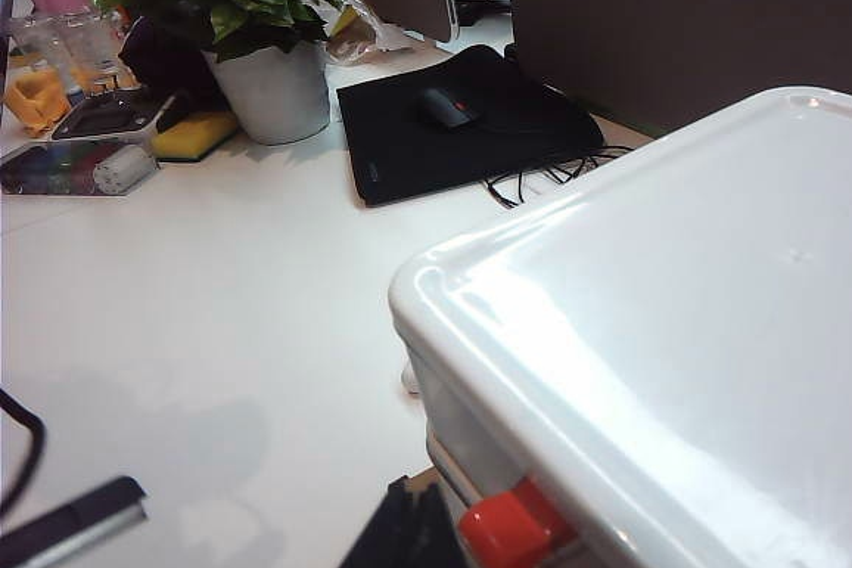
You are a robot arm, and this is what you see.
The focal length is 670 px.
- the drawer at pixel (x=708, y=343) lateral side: right
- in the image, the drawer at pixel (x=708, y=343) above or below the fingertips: above
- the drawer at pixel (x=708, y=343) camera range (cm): 14.0
